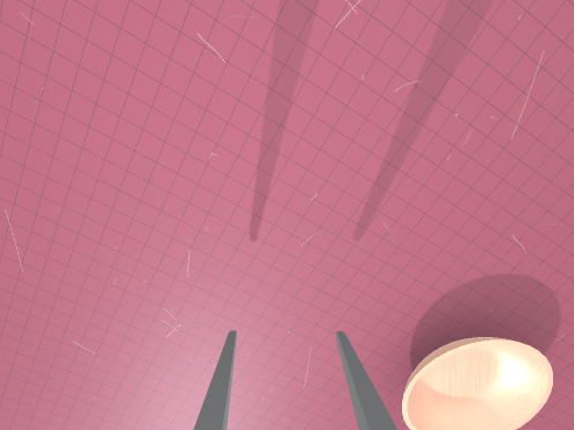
[request] Relative to my fingertips, how far to the side is the bowl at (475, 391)?
[reply] right by 12.4 centimeters
[request] Left or right: which way must the jaws travel to line up with point (259, 227)?
[reply] left
[request] Could you tell me the side and height adjustment to line the gripper up with point (264, 272)?
[reply] left by 1.1 centimeters, up by 1.7 centimeters
[request] What is the forward (approach-axis) distance from the jaw tips to the bowl?
[reply] 2.6 centimeters
[request] how far in front of the tool tip is point (259, 227), along the approach
[reply] 2.9 centimeters
[request] If the end effector travels 4 centimeters straight along where it's pointed, does it stop short of point (310, 238)?
[reply] no
[request] How deep is point (264, 272) relative to the fingertips, in the gripper's pointing direction?
[reply] 2.9 centimeters
